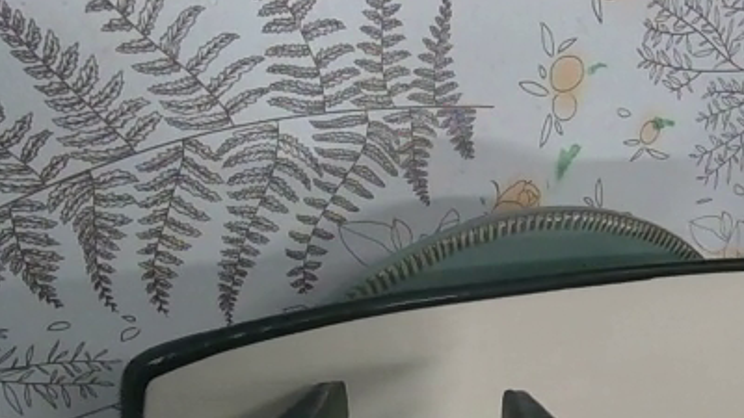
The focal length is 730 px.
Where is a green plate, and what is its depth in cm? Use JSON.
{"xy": [527, 244], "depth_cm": 18.6}
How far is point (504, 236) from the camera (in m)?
0.182
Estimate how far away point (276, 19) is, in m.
0.180
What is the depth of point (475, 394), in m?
0.186
